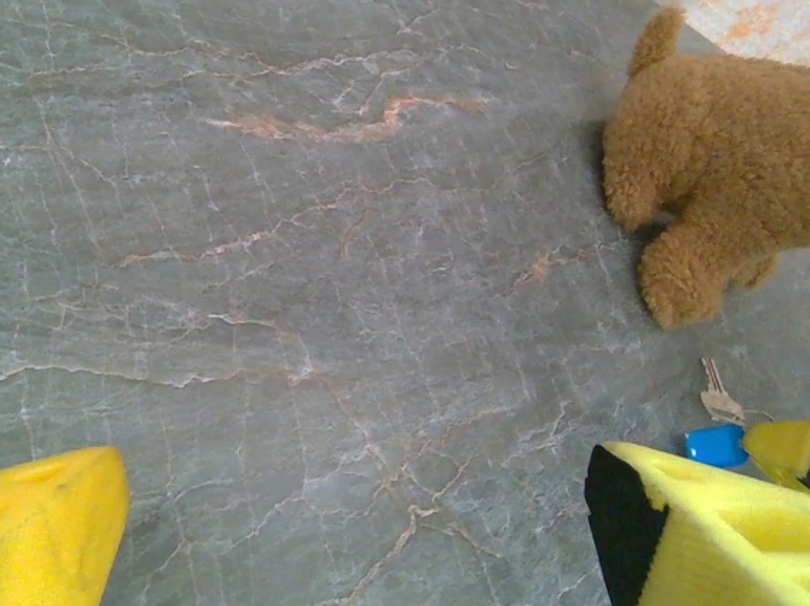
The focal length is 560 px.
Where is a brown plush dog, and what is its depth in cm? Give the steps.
Position in the image: (706, 133)
Endpoints: (706, 56), (706, 319)
Size in pixels = 319 - 56 = 263 px
True size ≈ 15.9 cm
Distance = focal length × true size / size in pixels = 560 × 15.9 / 263 = 33.9 cm
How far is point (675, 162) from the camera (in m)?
0.329
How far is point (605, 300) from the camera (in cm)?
32.3
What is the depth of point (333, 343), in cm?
21.3
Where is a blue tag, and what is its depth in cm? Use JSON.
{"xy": [713, 445], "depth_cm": 30.6}
